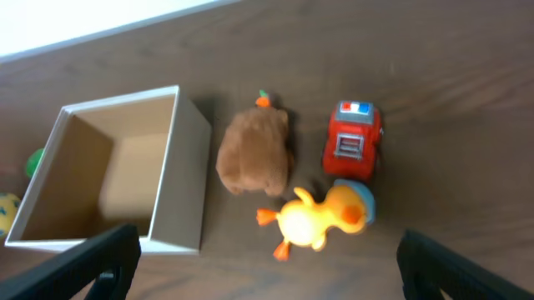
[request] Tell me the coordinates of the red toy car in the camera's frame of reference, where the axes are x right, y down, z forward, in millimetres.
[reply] [97, -24, 289]
